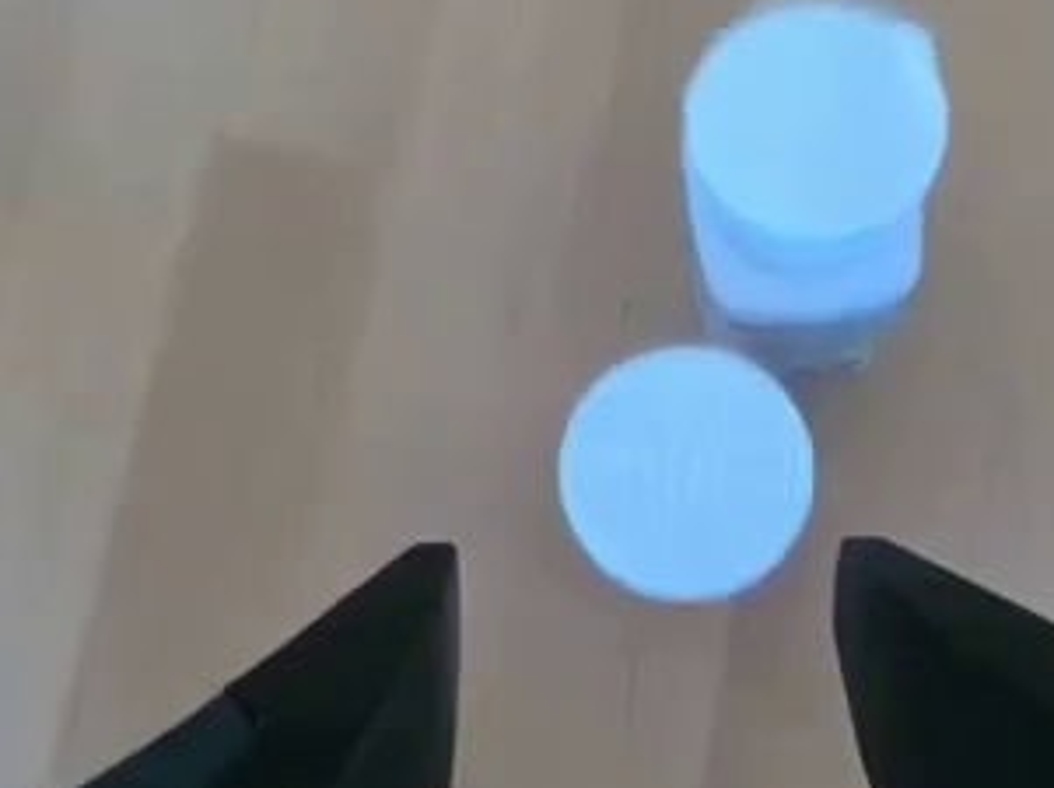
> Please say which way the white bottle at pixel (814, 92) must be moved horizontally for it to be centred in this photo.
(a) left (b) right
(a) left
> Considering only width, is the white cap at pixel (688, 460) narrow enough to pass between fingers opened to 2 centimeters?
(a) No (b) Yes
(a) No
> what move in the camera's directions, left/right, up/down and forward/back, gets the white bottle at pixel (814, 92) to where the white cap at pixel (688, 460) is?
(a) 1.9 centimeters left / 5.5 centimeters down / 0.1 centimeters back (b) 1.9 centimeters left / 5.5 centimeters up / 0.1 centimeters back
(a) 1.9 centimeters left / 5.5 centimeters down / 0.1 centimeters back
